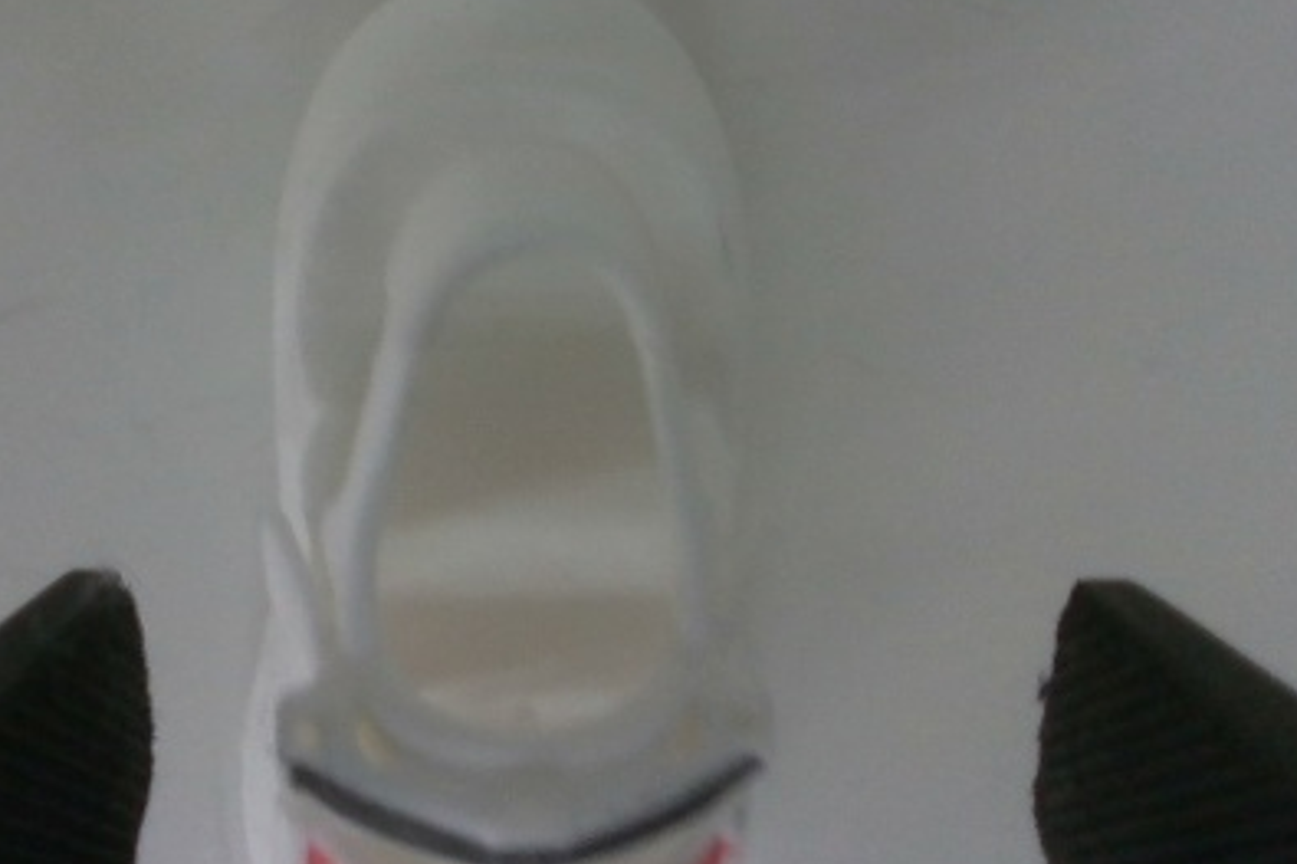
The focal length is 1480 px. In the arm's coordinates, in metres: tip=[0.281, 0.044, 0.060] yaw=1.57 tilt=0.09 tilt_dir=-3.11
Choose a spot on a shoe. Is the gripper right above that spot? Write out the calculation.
Shoe: at (517, 409)
Spot straight below the gripper: (583, 474)
Error right in the image ≈ -0.007 m
Error up in the image ≈ 0.007 m
Image right, in the arm's axes = (cos(yaw), sin(yaw)) = (cos(1.57), sin(1.57)) = (0.001, 1.000)
Image up, in the arm's axes = (-sin(yaw), cos(yaw)) = (-1.000, 0.001)
Move = error right × image right + error up × image up = -0.007 × (0.001, 1.000) + 0.007 × (-1.000, 0.001) = (-0.007, -0.007) m
Target = tip + move = (0.281, 0.044) + (-0.007, -0.007) = (0.274, 0.037) m
Distance to move = √((-0.007)² + (-0.007)²) = 0.010 m
Lined up (within 0.02 m)? 0.010 < 0.02, so yes
